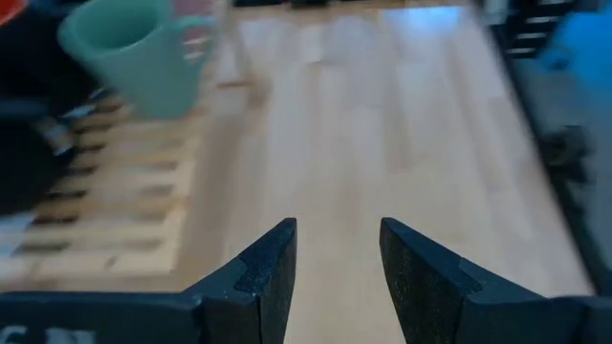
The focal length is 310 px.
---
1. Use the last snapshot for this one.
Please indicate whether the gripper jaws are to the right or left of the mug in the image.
Right
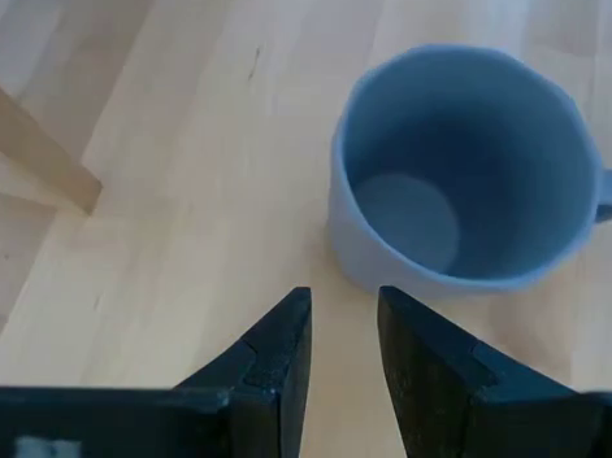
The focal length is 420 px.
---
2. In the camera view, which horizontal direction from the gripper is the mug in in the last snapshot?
Right
